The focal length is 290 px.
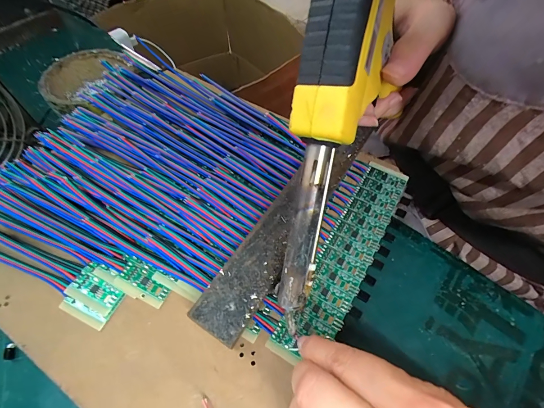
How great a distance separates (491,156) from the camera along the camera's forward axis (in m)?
0.190

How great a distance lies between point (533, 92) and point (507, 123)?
0.025 m

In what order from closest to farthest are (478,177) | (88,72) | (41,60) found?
(478,177) < (88,72) < (41,60)

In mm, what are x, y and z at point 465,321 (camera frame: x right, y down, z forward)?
(139, 85, 211)

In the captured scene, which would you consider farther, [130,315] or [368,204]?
[368,204]

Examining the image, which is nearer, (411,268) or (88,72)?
(411,268)

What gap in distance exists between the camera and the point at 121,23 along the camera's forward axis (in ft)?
2.683

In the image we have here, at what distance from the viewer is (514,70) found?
0.497 feet

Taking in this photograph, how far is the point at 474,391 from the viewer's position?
18.7 cm

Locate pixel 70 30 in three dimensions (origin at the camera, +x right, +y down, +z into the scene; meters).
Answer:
(-0.280, -0.240, 0.406)

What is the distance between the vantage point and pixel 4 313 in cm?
18.1

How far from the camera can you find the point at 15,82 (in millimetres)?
344

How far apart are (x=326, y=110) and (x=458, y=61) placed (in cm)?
10.0

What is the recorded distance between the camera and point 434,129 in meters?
0.203

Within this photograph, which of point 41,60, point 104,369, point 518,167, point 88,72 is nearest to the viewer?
point 104,369

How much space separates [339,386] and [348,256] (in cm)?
10.1

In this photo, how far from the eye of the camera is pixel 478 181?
0.717 feet

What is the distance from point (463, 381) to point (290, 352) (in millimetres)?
120

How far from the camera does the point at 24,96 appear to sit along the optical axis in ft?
1.103

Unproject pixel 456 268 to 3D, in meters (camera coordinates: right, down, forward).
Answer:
(0.147, 0.051, 0.233)

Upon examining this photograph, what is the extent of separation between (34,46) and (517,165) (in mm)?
525

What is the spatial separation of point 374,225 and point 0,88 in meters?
0.321

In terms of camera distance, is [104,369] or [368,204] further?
[368,204]
